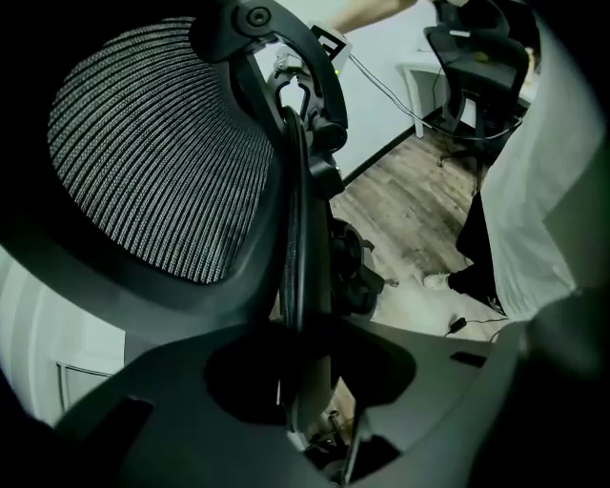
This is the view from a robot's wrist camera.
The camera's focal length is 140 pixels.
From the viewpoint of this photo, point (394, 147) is 111.1 cm away.
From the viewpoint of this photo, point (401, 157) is 105.2 cm away.
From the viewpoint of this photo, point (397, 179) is 103.7 cm away.
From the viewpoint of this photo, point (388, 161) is 112.4 cm away.
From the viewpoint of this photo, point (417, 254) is 83.5 cm away.
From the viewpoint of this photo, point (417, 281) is 79.4 cm away.
